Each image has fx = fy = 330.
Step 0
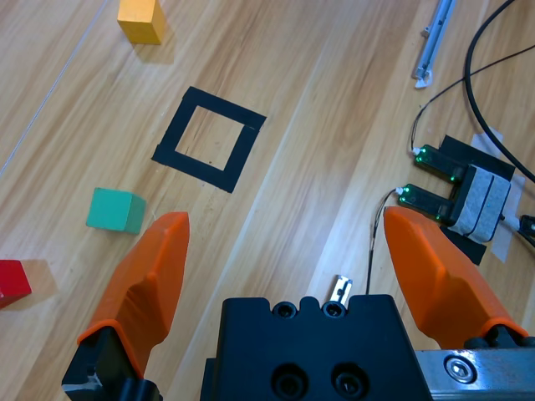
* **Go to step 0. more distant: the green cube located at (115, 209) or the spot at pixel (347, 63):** The spot at pixel (347, 63)
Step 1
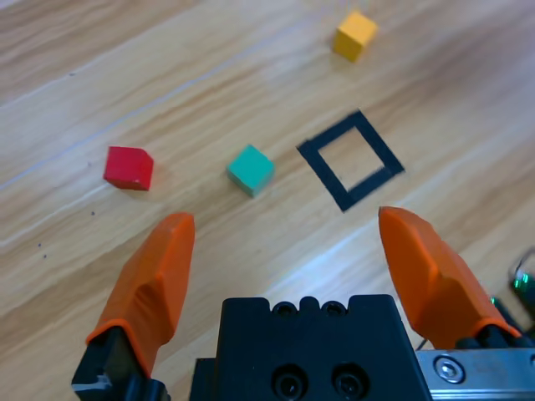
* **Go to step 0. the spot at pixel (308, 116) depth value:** 394 mm
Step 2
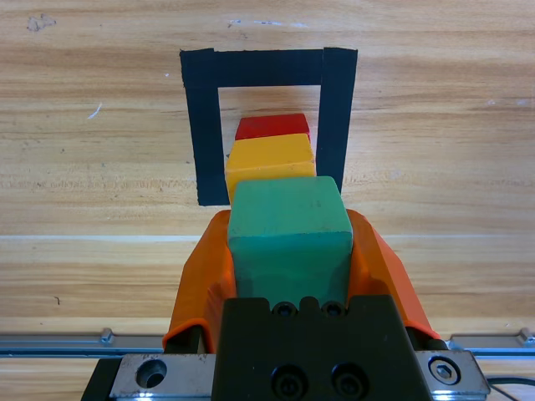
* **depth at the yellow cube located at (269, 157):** 146 mm
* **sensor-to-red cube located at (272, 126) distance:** 187 mm
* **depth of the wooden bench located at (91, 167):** 226 mm
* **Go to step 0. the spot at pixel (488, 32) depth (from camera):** 416 mm
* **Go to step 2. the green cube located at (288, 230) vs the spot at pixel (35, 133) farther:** The spot at pixel (35, 133)
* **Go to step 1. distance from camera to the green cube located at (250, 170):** 372 mm
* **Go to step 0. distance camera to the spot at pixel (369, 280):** 356 mm
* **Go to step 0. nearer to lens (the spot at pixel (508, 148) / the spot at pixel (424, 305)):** The spot at pixel (424, 305)
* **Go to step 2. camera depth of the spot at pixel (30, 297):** 289 mm
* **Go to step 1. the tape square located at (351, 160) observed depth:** 422 mm
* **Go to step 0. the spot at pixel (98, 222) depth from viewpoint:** 328 mm
